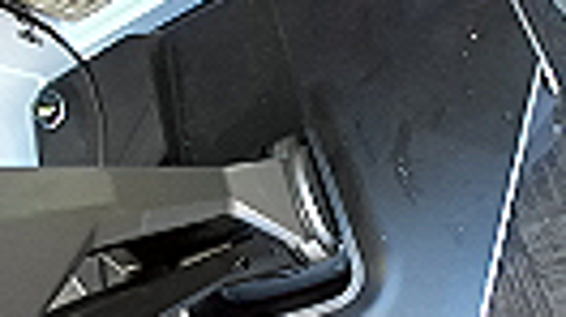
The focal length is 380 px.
What's the distance between the spot at (298, 53) and the spot at (306, 122), in centimetres?

10.8

Let me know the depth of the spot at (366, 44). Use centimetres.

41.5

hey which is further back, the spot at (92, 14) or the spot at (358, 10)

spot at (92, 14)

The spot at (298, 53) — depth, in centimetres?

44.6

I'd like the distance from the camera to the spot at (409, 190). Use centimetres.

37.9

